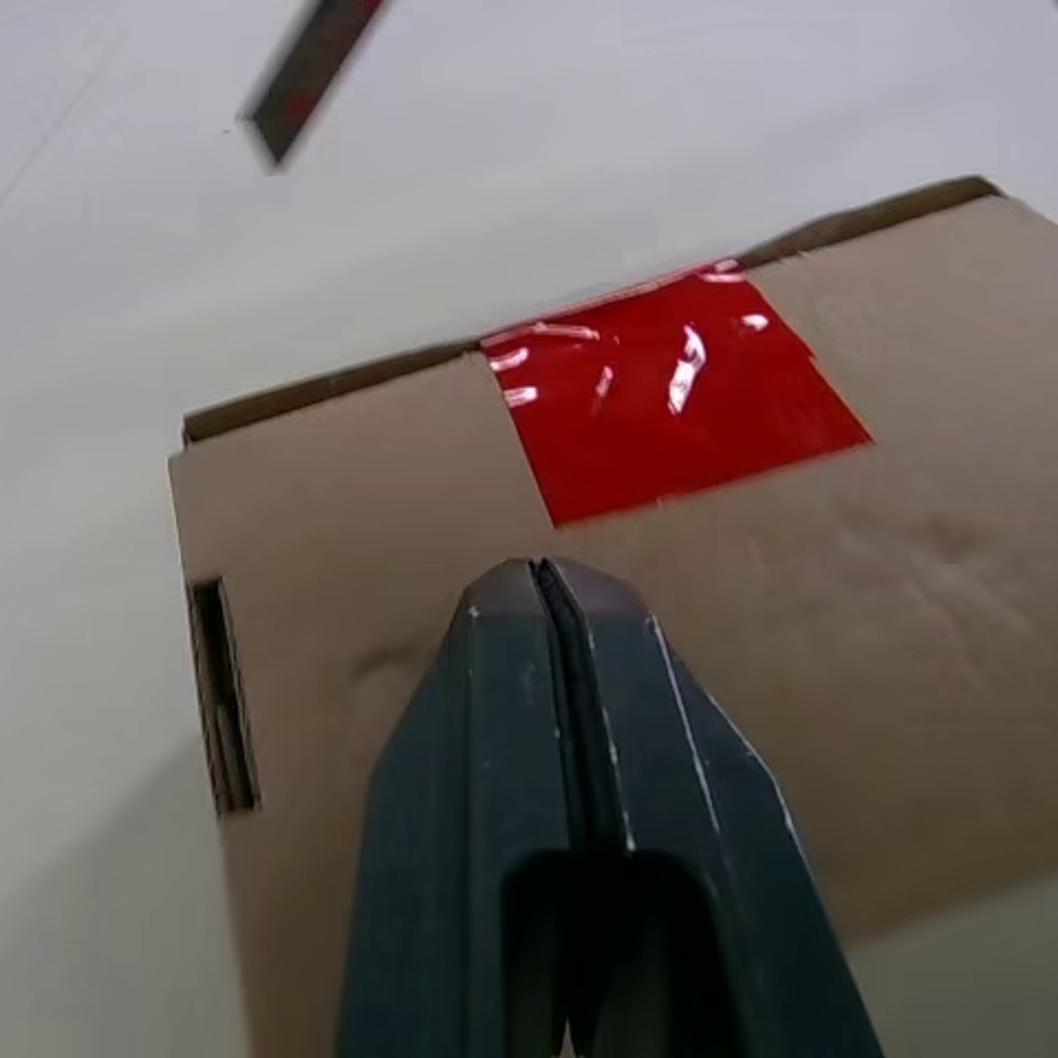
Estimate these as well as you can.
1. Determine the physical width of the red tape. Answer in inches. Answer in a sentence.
It's about 1.7 in across.
